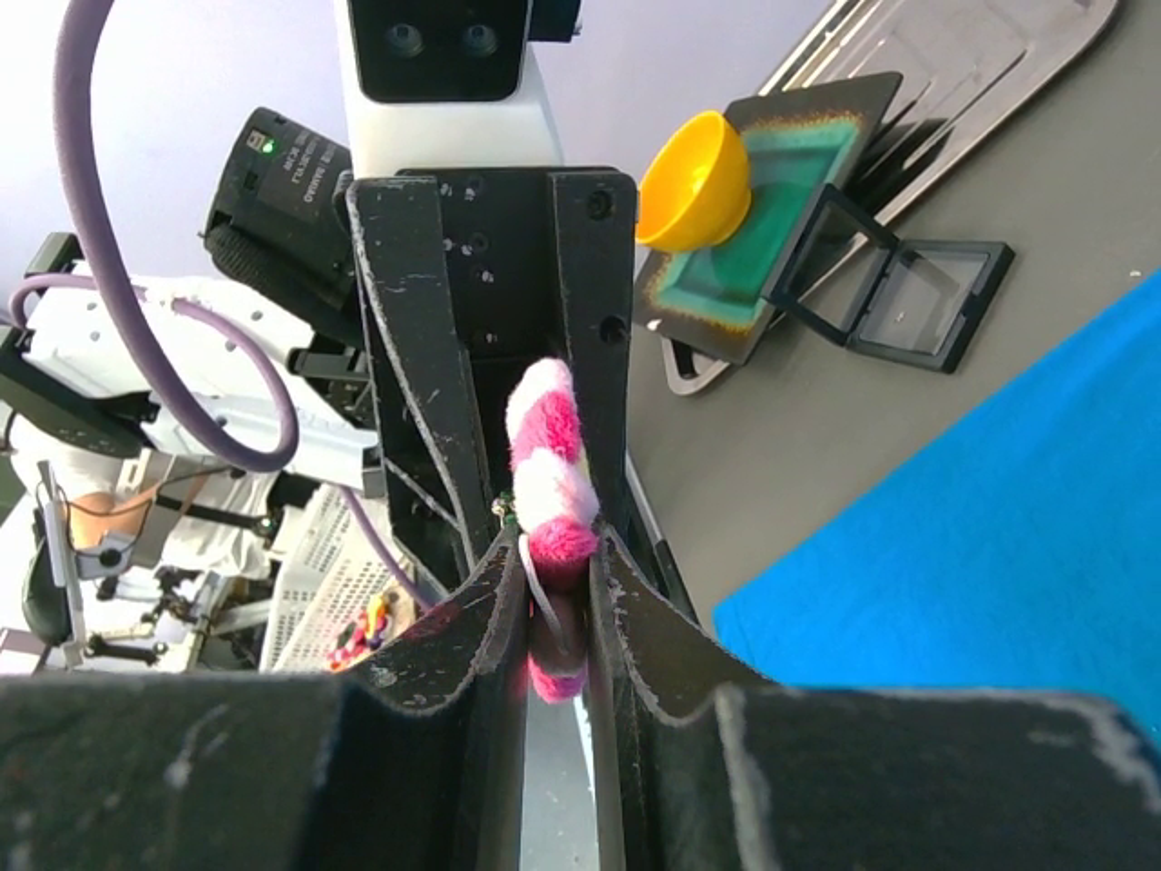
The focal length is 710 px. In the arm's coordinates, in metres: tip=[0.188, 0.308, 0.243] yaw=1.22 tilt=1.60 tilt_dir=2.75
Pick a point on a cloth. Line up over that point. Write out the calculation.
Cloth: at (998, 563)
Where the gripper would land: (1089, 756)
Error right in the picture ≈ 0.001 m
Error up in the picture ≈ 0.079 m
Picture right, in the arm's axes = (cos(yaw), sin(yaw)) = (cos(1.22), sin(1.22)) = (0.344, 0.939)
Picture up, in the arm's axes = (-sin(yaw), cos(yaw)) = (-0.939, 0.344)
Move = error right × picture right + error up × picture up = 0.001 × (0.344, 0.939) + 0.079 × (-0.939, 0.344) = (-0.074, 0.028) m
New position = tip + move = (0.188, 0.308) + (-0.074, 0.028) = (0.114, 0.336) m
Length of the move = √((-0.074)² + 0.028²) = 0.079 m
Lined up before the move (within 0.02 m)? 0.079 ≥ 0.02, so no
